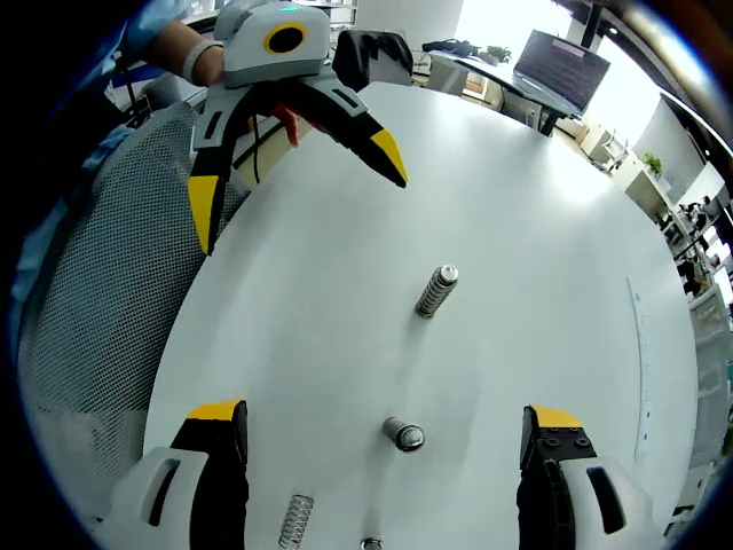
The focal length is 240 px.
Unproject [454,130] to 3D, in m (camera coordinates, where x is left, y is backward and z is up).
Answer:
(-0.140, -0.353, 0.290)

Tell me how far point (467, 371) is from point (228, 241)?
249mm

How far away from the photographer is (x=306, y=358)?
0.168 m

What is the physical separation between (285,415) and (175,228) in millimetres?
221

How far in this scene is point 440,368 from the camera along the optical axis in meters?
0.174

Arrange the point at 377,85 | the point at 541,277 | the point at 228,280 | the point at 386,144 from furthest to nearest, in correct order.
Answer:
the point at 377,85 > the point at 541,277 > the point at 228,280 > the point at 386,144

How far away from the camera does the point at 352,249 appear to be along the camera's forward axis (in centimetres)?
21.4

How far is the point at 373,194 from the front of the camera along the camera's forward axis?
0.816 feet

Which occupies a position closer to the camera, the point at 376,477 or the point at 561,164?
the point at 376,477

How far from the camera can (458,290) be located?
8.07 inches

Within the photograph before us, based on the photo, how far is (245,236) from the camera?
0.212m

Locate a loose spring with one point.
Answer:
(296, 521)

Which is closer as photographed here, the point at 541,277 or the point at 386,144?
the point at 386,144

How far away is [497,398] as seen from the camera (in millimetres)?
164

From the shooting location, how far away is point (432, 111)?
38.7 cm

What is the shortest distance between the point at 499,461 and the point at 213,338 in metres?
0.253

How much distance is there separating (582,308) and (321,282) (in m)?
0.289

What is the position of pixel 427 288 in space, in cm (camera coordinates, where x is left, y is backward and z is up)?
(-3.6, -16.7, 0.2)
